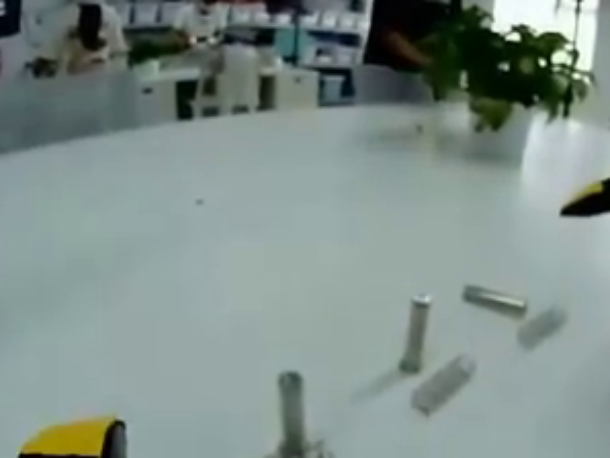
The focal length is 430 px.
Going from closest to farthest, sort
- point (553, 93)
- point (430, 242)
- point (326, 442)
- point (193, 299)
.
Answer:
point (326, 442), point (193, 299), point (430, 242), point (553, 93)

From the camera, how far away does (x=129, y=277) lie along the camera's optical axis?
1.301 ft

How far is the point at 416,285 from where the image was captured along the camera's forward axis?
389mm

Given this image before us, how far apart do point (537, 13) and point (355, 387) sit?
543.4 centimetres

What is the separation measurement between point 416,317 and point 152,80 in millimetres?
2830

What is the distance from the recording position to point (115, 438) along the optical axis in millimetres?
90

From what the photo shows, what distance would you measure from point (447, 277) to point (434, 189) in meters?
0.276

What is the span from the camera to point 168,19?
4.357 meters

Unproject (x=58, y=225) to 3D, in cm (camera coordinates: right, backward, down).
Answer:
(-32.6, -50.2, -0.4)

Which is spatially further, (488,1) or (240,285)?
(488,1)

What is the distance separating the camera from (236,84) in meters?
2.767

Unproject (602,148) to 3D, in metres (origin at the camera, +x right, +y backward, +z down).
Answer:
(0.914, -1.099, -0.259)

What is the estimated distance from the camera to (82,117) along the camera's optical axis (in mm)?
1045

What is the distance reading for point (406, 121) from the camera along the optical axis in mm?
1198

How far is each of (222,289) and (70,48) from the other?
2.392 m

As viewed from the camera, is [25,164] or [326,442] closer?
[326,442]

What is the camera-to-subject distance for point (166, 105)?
2.671m

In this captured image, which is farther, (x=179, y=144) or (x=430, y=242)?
(x=179, y=144)

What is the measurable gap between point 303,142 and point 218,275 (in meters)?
0.571

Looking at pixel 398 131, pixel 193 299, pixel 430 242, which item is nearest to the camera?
pixel 193 299

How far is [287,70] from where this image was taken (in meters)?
3.070

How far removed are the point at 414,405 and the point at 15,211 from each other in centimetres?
59.2

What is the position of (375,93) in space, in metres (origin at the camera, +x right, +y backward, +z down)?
(0.243, -1.491, -0.491)
